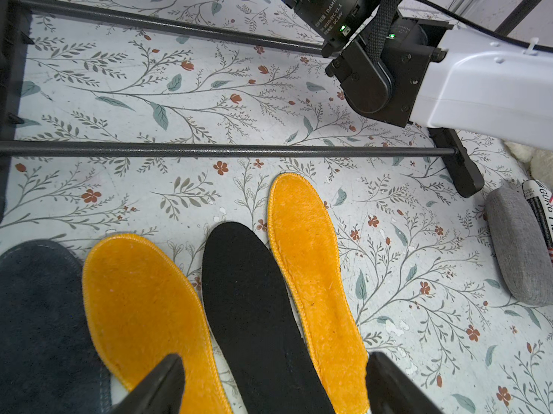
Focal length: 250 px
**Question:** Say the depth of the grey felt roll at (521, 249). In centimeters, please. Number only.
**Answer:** 32.5

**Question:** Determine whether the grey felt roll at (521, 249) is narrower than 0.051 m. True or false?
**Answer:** false

